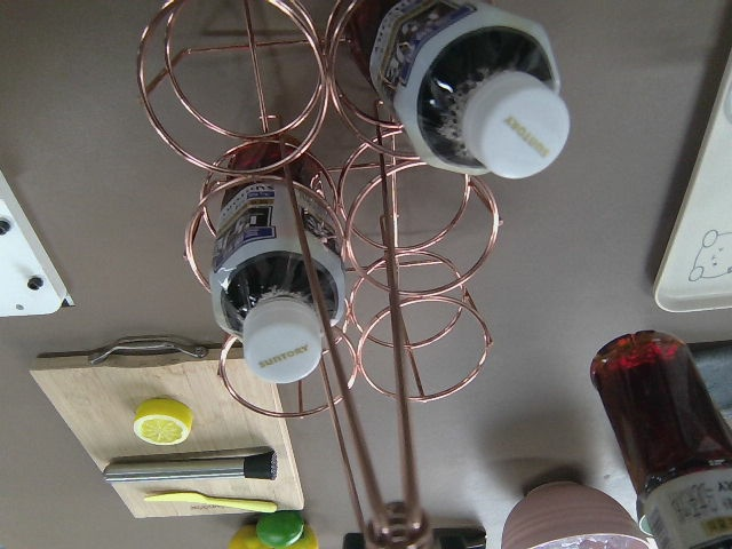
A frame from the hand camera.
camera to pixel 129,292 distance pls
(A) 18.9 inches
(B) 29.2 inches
(A) 18.9 inches
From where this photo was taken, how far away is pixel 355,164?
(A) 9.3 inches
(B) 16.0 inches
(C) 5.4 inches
(B) 16.0 inches
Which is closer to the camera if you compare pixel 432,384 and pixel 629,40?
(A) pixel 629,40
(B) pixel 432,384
(A) pixel 629,40
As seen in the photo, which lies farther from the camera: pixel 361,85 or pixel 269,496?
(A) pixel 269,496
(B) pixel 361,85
(A) pixel 269,496
